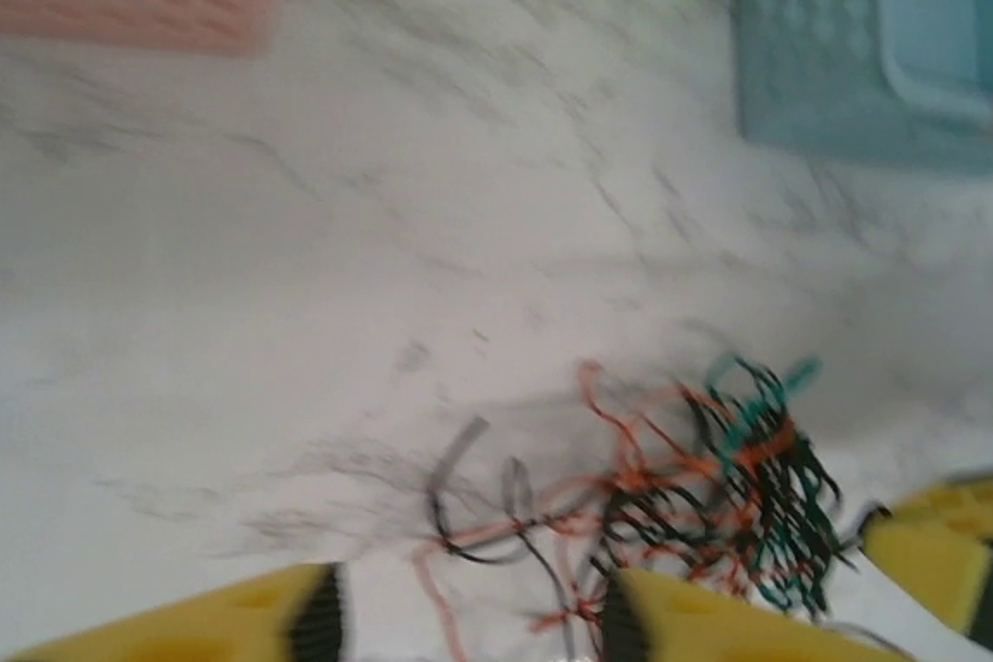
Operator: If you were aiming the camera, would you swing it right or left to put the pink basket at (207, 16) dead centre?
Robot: left
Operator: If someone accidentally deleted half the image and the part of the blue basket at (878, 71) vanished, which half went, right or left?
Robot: right
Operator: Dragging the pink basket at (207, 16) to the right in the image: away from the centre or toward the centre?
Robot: toward the centre
